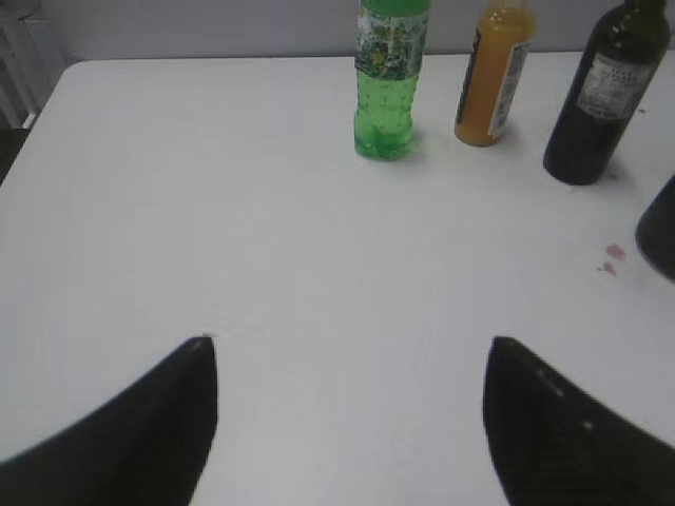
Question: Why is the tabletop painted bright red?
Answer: It isn't red; it's white.

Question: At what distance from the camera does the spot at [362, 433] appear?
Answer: I'd estimate 13.4 inches.

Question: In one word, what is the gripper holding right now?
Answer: Nothing

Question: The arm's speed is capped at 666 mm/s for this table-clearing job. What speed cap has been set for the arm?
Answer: 666 mm/s

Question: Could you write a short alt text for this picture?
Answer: A gripper's dark fingers reach over a white table with bottles standing along its far side.

